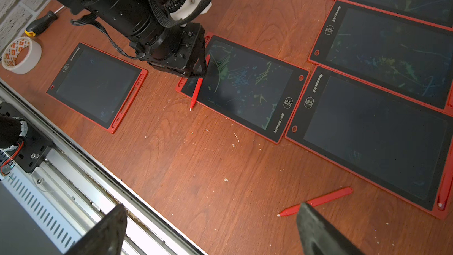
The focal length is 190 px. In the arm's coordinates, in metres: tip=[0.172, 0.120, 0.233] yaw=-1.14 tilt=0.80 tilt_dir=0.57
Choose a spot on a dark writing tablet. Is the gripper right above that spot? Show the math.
Dark writing tablet: at (395, 141)
Where the gripper would land: (235, 189)
Offset right in the picture ≈ 0.250 m
Offset up in the picture ≈ 0.069 m
Picture right, in the arm's axes = (cos(yaw), sin(yaw)) = (cos(-1.14), sin(-1.14)) = (0.418, -0.909)
Picture up, in the arm's axes = (-sin(yaw), cos(yaw)) = (0.909, 0.418)
Move = offset right · picture right + offset up · picture up = 0.250 · (0.418, -0.909) + 0.069 · (0.909, 0.418) = (0.167, -0.198) m
Goal = tip + move = (0.172, 0.120) + (0.167, -0.198) = (0.339, -0.078) m
Length of the move = √(0.167² + (-0.198)²) = 0.259 m
Lined up (within 0.02 m)? 0.259 ≥ 0.02, so no
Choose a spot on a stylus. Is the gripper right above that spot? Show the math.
Stylus: at (344, 192)
Where the gripper would land: (235, 189)
Offset right in the picture ≈ 0.162 m
Offset up in the picture ≈ -0.001 m
Picture right, in the arm's axes = (cos(yaw), sin(yaw)) = (cos(-1.14), sin(-1.14)) = (0.418, -0.909)
Picture up, in the arm's axes = (-sin(yaw), cos(yaw)) = (0.909, 0.418)
Move = offset right · picture right + offset up · picture up = 0.162 · (0.418, -0.909) + (-0.001) · (0.909, 0.418) = (0.067, -0.148) m
Goal = tip + move = (0.172, 0.120) + (0.067, -0.148) = (0.239, -0.028) m
Length of the move = √(0.067² + (-0.148)²) = 0.162 m
Lined up (within 0.02 m)? 0.162 ≥ 0.02, so no
